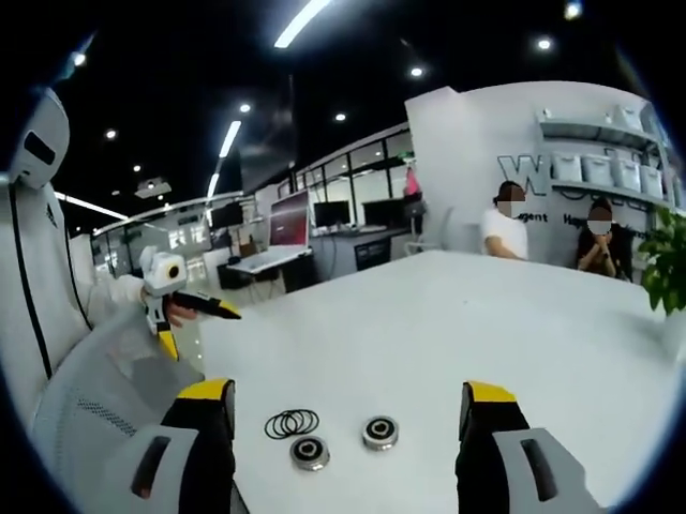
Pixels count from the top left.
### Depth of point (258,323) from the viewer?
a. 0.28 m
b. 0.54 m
b

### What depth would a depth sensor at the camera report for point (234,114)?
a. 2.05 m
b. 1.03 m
a

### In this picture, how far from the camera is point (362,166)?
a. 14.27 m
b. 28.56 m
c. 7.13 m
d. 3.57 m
d

